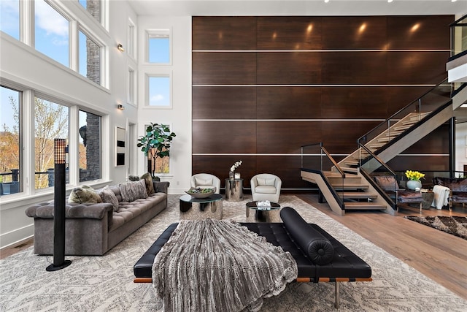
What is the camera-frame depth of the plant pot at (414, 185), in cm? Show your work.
Edges: (406, 185), (421, 185)
Physical span parallel to the image plane ≈ 38.5 cm
Span in the image = 421 - 406 = 15 px
Focal length ≈ 220 px
Depth = focal length × physical span / span in the image = 220 × 38.5 / 15 = 564.7 cm
